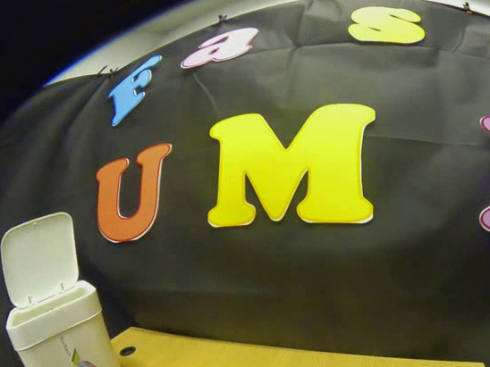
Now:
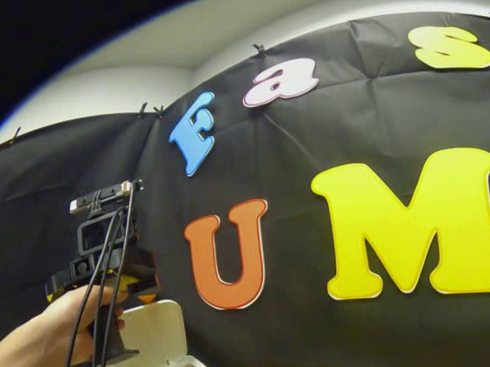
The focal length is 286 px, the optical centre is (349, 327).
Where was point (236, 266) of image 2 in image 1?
[135, 202]
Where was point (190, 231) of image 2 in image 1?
[101, 173]
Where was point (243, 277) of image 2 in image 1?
[139, 211]
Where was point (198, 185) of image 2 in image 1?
[119, 133]
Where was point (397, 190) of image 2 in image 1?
[281, 135]
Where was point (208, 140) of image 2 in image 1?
[140, 95]
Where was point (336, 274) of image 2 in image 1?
[217, 204]
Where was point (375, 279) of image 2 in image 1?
[249, 209]
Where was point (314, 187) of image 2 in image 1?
[212, 132]
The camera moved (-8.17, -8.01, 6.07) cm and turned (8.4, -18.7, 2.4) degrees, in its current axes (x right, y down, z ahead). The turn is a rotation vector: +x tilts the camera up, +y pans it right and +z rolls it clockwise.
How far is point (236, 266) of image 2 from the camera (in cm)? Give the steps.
Same point in image 1: (135, 202)
Lens distortion: too large to triangulate
Estimated depth ≈ 65.1 cm
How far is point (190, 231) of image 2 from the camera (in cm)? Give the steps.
Same point in image 1: (101, 173)
Lens distortion: too large to triangulate
Estimated depth ≈ 66.1 cm
